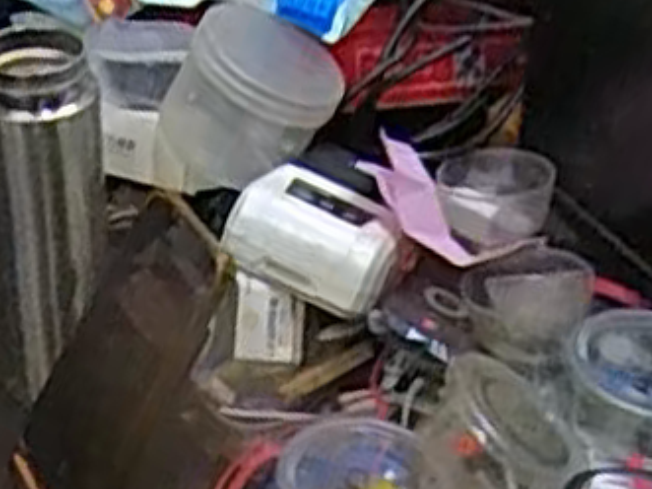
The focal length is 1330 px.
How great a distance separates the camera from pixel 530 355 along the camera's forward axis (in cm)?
66.0

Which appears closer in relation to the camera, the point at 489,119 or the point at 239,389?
the point at 239,389

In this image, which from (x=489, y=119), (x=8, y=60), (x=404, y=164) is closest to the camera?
(x=8, y=60)

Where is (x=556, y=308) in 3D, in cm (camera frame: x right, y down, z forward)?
(11.0, 3.1, 65.0)

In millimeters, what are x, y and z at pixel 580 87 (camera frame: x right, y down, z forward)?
(145, -90, 778)

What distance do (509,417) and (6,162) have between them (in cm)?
27.2

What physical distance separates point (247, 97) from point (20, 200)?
133mm

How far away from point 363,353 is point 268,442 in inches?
2.66

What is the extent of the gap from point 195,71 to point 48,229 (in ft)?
0.402

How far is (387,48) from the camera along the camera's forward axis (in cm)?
73.7

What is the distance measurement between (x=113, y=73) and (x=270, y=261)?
163 mm

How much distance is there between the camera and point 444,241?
70.6 centimetres

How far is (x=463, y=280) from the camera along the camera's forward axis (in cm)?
67.6

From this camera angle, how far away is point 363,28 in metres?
0.758

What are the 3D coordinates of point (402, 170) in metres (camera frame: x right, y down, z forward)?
(0.039, -0.038, 0.692)

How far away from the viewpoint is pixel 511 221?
2.428ft

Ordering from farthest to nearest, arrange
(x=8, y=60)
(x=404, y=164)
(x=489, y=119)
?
(x=489, y=119)
(x=404, y=164)
(x=8, y=60)

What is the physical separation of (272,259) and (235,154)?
7.9cm

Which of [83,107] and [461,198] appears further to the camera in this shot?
[461,198]

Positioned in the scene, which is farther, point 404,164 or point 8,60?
point 404,164

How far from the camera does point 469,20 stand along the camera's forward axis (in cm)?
77.0

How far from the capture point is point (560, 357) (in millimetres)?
657

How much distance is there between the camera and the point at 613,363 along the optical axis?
0.654 m
